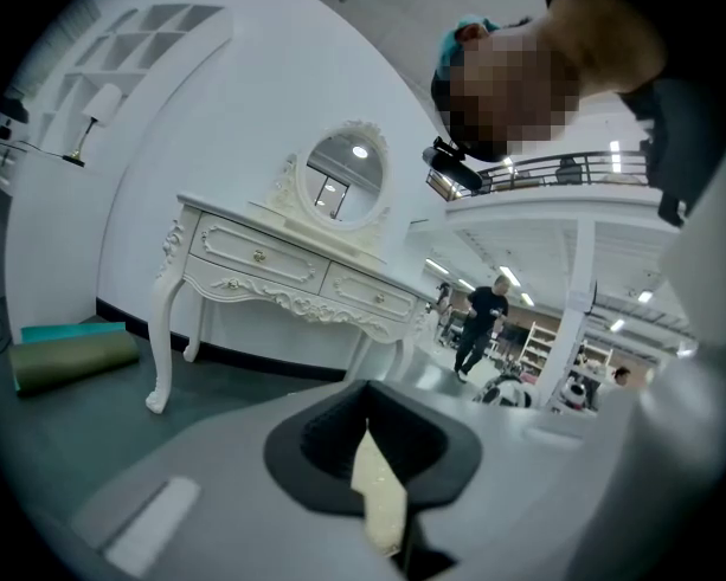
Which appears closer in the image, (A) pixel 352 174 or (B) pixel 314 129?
(B) pixel 314 129

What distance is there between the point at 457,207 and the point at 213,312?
367.3cm

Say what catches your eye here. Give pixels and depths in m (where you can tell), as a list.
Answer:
- white dressing table (275, 268): 0.476 m
- oval mirror (339, 179)
- person (483, 321)
- rolled green mat (74, 359)

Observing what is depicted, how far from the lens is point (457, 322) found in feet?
17.205

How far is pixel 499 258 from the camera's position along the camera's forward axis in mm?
3823

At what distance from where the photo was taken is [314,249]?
50.6 cm

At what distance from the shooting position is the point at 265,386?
0.808 meters

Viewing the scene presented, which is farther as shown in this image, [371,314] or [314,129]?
[314,129]

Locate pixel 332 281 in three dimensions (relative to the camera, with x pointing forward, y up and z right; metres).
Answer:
(0.567, 0.031, -0.098)

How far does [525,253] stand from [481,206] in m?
1.636

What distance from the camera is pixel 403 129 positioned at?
0.942 meters

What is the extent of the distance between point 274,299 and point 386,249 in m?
0.750

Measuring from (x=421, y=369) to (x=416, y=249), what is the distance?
3298mm

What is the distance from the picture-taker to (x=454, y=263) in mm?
5343

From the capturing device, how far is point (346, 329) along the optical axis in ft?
3.517

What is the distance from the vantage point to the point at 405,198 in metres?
1.052

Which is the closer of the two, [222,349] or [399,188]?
[222,349]

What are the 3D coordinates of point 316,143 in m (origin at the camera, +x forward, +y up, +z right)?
(0.766, 0.766, -0.238)
